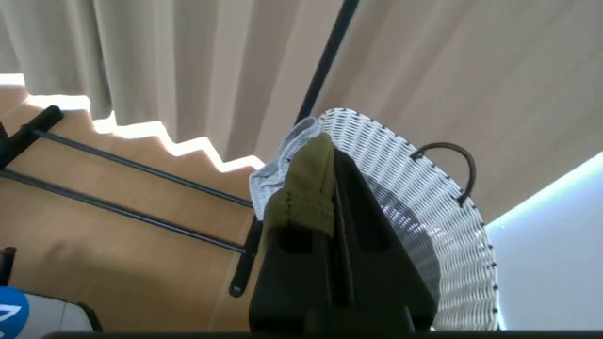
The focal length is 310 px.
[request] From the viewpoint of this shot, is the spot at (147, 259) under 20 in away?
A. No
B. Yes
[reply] A
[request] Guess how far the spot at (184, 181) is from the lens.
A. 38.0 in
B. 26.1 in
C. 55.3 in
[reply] A
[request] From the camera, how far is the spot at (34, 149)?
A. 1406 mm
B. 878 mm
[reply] B
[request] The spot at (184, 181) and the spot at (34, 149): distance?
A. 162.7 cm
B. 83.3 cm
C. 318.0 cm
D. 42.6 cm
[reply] D
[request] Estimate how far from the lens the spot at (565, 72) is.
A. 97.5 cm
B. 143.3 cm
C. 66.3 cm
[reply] C
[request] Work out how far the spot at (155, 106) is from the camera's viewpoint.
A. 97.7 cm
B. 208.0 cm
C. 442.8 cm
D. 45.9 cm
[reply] A
